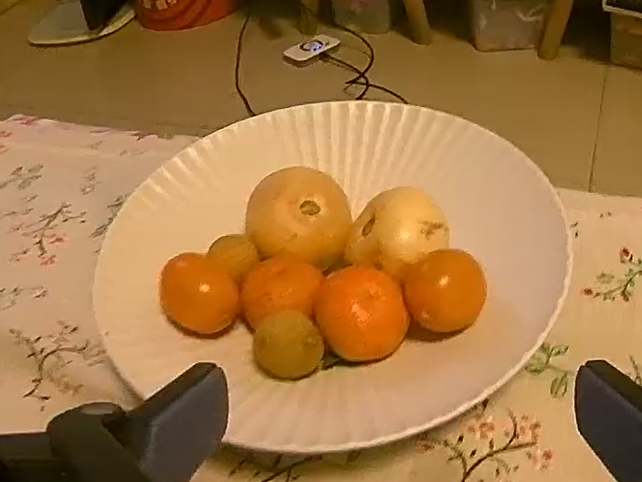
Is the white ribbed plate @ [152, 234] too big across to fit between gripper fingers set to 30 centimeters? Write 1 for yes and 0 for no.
0
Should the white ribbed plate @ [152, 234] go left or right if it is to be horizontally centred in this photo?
right
